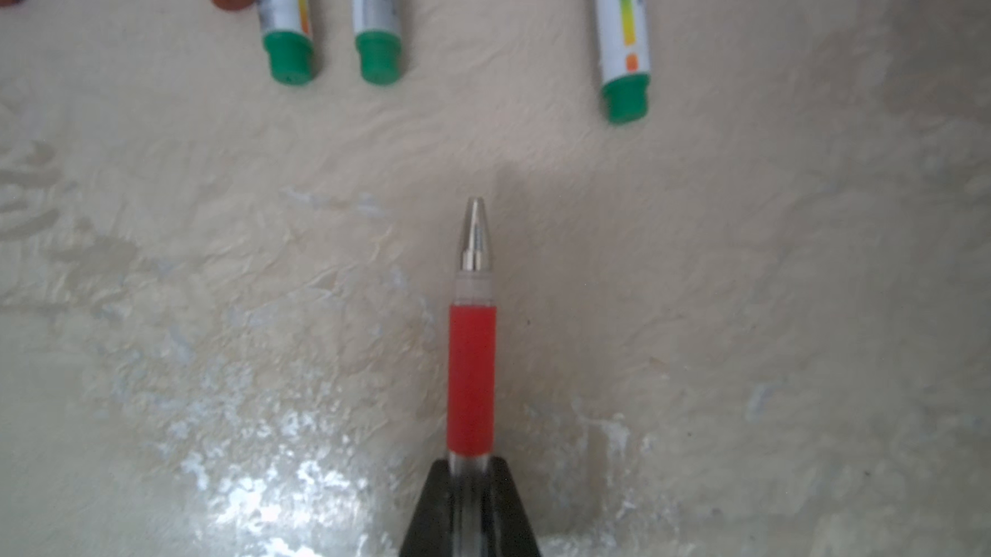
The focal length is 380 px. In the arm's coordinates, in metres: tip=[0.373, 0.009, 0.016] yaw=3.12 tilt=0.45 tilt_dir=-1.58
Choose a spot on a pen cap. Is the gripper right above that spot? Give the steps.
Pen cap: at (375, 44)
Spot straight below the gripper: (469, 488)
Gap right in the picture ≈ -0.022 m
Gap up in the picture ≈ 0.100 m
Picture right, in the arm's axes = (cos(yaw), sin(yaw)) = (cos(3.12), sin(3.12)) = (-1.000, 0.022)
Picture up, in the arm's axes = (-sin(yaw), cos(yaw)) = (-0.022, -1.000)
Move = gap right × picture right + gap up × picture up = -0.022 × (-1.000, 0.022) + 0.100 × (-0.022, -1.000) = (0.020, -0.100) m
New position = tip + move = (0.373, 0.009) + (0.020, -0.100) = (0.393, -0.091) m
Distance to move = √(0.020² + (-0.100)²) = 0.102 m
Lined up (within 0.02 m)? 0.102 ≥ 0.02, so no
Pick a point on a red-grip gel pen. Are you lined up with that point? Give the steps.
Red-grip gel pen: at (468, 459)
Spot straight below the gripper: (469, 488)
Gap right in the picture ≈ 0.000 m
Gap up in the picture ≈ 0.013 m
Picture right, in the arm's axes = (cos(yaw), sin(yaw)) = (cos(3.12), sin(3.12)) = (-1.000, 0.022)
Picture up, in the arm's axes = (-sin(yaw), cos(yaw)) = (-0.022, -1.000)
Move = gap right × picture right + gap up × picture up = 0.000 × (-1.000, 0.022) + 0.013 × (-0.022, -1.000) = (0.000, -0.013) m
New position = tip + move = (0.373, 0.009) + (0.000, -0.013) = (0.373, -0.004) m
Distance to move = √(0.000² + (-0.013)²) = 0.013 m
Lined up (within 0.02 m)? 0.013 < 0.02, so yes
